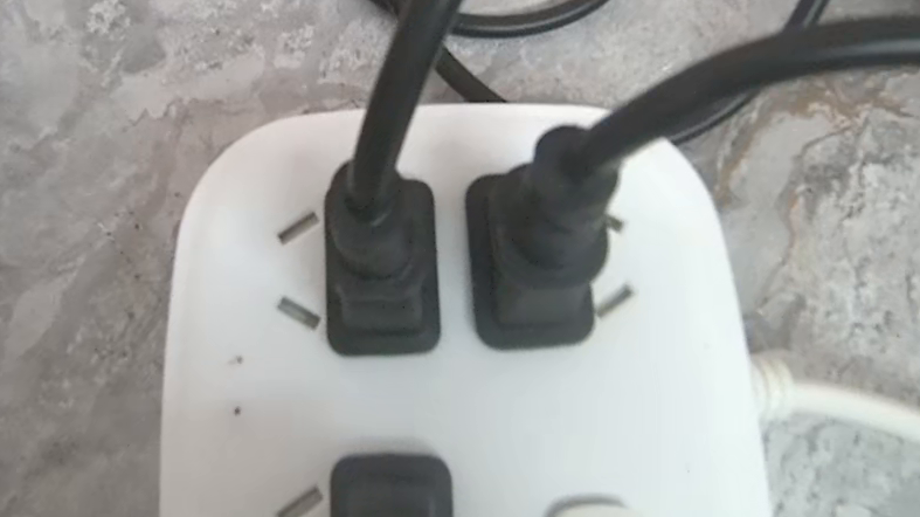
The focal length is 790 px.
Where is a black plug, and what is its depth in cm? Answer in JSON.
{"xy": [519, 275], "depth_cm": 11.6}
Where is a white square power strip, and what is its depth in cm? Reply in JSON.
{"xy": [596, 440], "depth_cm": 12.3}
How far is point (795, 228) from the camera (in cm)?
16.4
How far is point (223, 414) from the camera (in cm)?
11.7
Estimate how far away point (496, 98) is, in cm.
16.9
